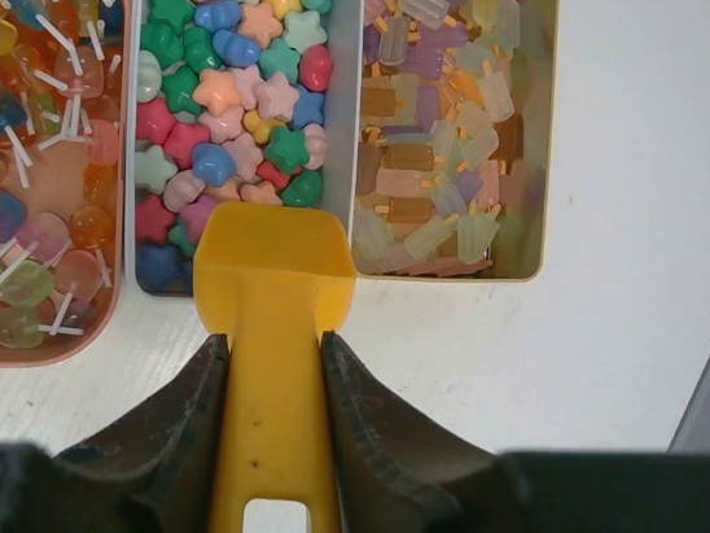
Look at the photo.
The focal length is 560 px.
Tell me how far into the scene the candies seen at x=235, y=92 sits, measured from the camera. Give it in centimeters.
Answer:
I'd say 26.8 centimeters.
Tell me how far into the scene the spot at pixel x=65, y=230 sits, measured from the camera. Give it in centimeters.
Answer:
I'd say 24.8 centimeters.
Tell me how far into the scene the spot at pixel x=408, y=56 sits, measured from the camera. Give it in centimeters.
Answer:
I'd say 30.9 centimeters.
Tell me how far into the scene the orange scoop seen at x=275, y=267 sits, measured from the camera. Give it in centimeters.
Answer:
I'd say 17.2 centimeters.
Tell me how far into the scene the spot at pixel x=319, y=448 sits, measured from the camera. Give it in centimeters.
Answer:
I'd say 10.7 centimeters.
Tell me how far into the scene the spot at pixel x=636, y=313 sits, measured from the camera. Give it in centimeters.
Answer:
I'd say 41.7 centimeters.
